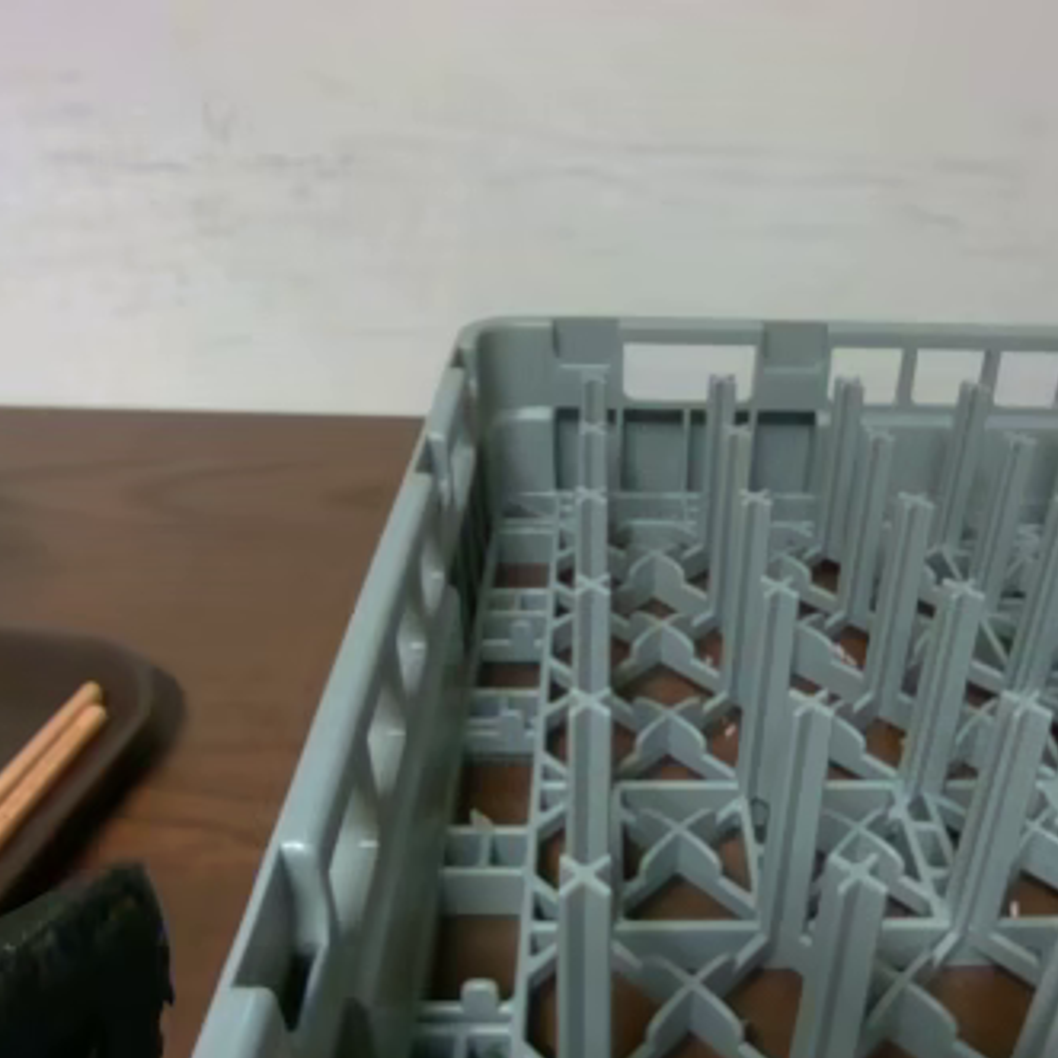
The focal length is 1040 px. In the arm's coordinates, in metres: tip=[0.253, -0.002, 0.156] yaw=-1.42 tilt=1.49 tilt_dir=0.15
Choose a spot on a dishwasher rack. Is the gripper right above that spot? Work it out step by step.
Dishwasher rack: pixel (922, 736)
Where the gripper would land: below the picture
Offset right in the picture ~ 0.084 m
Offset up in the picture ~ 0.192 m
Picture right, in the arm's axes = (cos(yaw), sin(yaw)) = (cos(-1.42), sin(-1.42)) = (0.150, -0.989)
Picture up, in the arm's axes = (-sin(yaw), cos(yaw)) = (0.989, 0.150)
Move = offset right * picture right + offset up * picture up = 0.084 * (0.150, -0.989) + 0.192 * (0.989, 0.150) = (0.202, -0.054) m
Goal = tip + move = (0.253, -0.002) + (0.202, -0.054) = (0.455, -0.056) m
Length of the move = sqrt(0.202**2 + (-0.054)**2) = 0.209 m
Lined up (within 0.02 m)? 0.209 >= 0.02, so no
